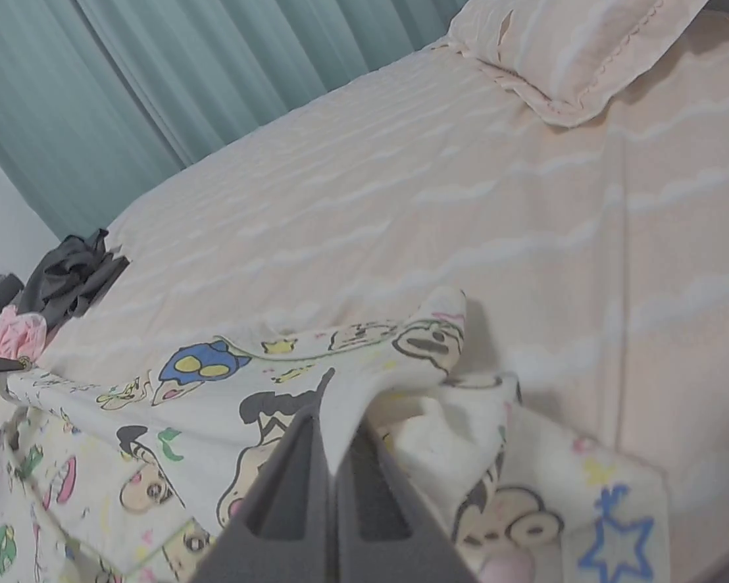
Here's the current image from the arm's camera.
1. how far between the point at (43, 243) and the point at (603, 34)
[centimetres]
They're about 311.3 cm apart.
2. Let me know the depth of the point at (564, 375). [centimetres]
Its depth is about 13.6 cm.
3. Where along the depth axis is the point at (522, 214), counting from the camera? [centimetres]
Roughly 21.2 cm from the viewpoint.
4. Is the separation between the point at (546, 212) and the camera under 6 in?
no
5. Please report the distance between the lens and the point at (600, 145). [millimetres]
The point at (600, 145) sits about 223 mm away.
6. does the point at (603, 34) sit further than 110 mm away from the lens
yes
